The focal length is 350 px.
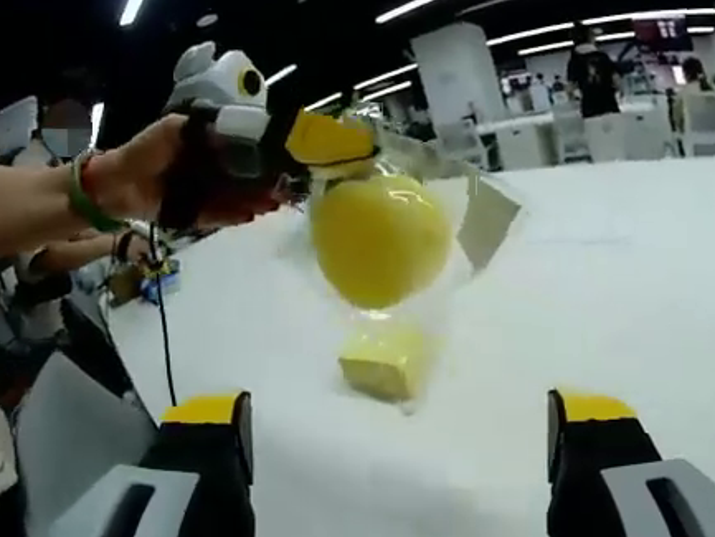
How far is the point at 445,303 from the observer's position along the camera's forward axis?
0.474 m

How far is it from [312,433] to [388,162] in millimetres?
269

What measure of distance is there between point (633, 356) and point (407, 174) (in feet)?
0.905

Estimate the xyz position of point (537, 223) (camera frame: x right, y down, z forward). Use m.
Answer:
(0.351, -0.085, 0.614)

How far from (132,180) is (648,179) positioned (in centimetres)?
98.1

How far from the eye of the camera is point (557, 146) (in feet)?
8.839

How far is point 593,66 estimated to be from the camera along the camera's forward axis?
75.49 inches

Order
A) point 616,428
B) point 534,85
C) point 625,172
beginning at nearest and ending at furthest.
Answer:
point 616,428, point 625,172, point 534,85

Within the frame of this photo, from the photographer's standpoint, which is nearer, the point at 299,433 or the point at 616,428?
the point at 616,428

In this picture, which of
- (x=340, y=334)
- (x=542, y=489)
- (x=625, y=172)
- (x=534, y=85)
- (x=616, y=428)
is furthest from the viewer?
(x=534, y=85)

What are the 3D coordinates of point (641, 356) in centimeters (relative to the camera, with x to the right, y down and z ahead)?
(26.2, 9.0, 24.0)

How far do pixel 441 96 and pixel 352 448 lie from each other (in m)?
5.494

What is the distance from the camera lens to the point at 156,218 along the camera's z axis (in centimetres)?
24.3

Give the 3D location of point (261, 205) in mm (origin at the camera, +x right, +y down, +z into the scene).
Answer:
(-69, -44, 240)

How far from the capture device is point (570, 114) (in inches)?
95.81

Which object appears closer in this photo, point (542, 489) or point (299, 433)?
point (542, 489)

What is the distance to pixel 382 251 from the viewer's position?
185 mm

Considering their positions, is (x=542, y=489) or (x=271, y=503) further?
(x=271, y=503)

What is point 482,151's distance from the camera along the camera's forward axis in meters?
3.125

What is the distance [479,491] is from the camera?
20.6 cm

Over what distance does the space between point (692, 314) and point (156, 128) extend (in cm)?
52.6

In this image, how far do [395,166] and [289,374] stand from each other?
13.02 inches

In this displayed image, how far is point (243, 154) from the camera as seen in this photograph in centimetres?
20.3
